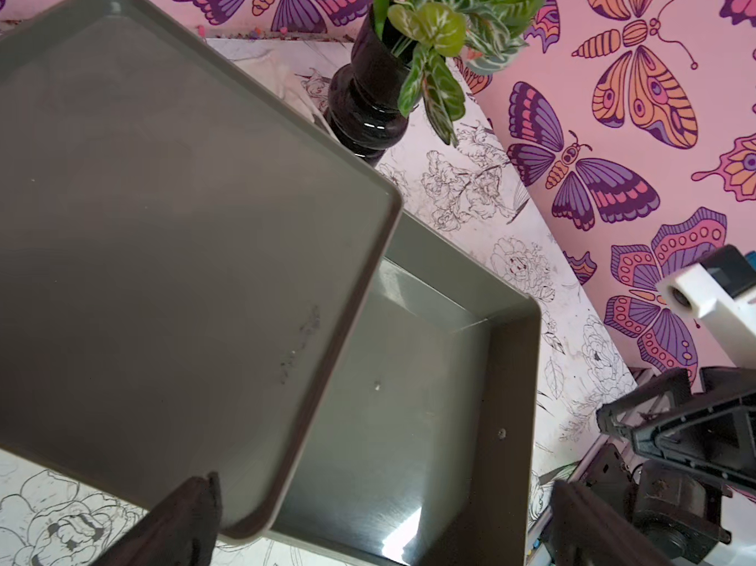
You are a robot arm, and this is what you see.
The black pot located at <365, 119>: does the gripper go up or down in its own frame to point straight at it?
In the end effector's frame, the vertical direction toward the black pot located at <365, 119> is up.
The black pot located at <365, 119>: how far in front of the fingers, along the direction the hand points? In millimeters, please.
404 millimeters ahead.
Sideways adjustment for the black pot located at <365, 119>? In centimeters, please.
For the black pot located at <365, 119>: 2.5 centimeters left.
